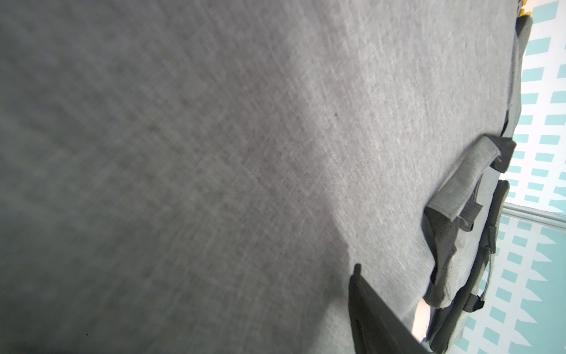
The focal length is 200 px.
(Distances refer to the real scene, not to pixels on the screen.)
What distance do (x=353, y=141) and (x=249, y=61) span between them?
0.056m

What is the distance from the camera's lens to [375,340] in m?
0.072

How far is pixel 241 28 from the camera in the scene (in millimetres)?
55

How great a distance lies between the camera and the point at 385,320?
0.068 metres

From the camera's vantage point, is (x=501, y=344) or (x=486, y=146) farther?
(x=501, y=344)

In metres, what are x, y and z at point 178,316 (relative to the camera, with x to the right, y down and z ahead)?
(-0.033, 0.040, 0.062)

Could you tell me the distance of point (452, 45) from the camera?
0.438 feet

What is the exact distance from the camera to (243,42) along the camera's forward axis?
56mm

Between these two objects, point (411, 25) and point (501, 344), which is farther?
point (501, 344)

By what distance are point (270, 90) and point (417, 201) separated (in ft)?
0.482

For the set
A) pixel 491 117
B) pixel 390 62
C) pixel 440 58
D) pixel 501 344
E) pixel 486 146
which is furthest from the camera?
pixel 501 344

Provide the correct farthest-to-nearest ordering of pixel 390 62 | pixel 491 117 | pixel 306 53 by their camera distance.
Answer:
1. pixel 491 117
2. pixel 390 62
3. pixel 306 53

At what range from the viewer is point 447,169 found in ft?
0.557

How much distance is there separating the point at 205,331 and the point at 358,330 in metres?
0.062

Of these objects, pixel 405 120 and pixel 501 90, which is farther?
pixel 501 90

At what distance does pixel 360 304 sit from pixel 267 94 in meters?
0.084

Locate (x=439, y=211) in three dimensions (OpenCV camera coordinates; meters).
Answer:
(0.124, 0.025, 0.160)

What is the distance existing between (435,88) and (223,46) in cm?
14.2

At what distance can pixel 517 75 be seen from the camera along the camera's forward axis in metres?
0.271

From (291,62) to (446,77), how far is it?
0.138 m

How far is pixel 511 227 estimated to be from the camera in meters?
0.700

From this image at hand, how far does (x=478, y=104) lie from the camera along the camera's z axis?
0.187m

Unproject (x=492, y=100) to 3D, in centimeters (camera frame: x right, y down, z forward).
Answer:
(22.6, -7.7, 21.4)
